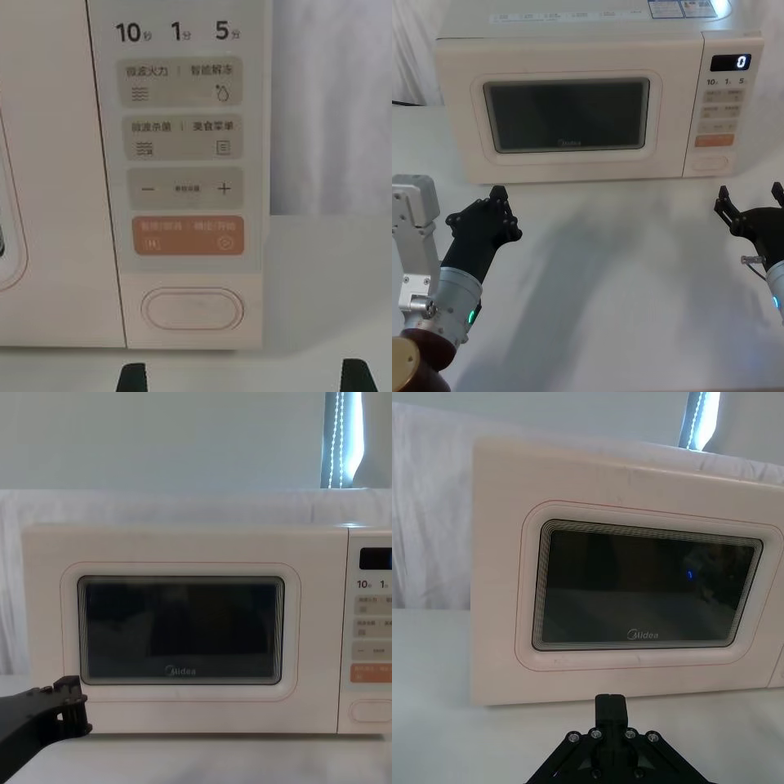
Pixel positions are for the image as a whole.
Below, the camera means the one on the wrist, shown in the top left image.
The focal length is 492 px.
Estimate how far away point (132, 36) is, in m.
0.22
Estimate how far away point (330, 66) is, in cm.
52.7
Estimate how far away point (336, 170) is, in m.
0.57
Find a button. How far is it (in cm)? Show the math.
Position in the image: (192, 311)
Edge pixels: (140, 308), (243, 308)
Span in pixels = 243 - 140 = 103 px
Real span ~ 5.8 cm
Distance from the camera = focal length * real span / span in pixels = 492 * 5.8 / 103 = 27.7 cm
